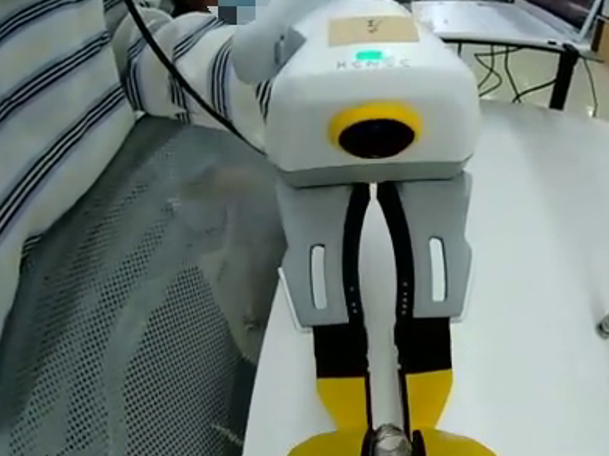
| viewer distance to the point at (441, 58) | 75 millimetres |
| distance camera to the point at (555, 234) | 260 millimetres |
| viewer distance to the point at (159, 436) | 182 millimetres |
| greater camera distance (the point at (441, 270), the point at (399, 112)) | the point at (441, 270) |
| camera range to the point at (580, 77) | 2354 millimetres |
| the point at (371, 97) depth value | 80 millimetres |
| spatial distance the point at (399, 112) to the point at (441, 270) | 72 millimetres |
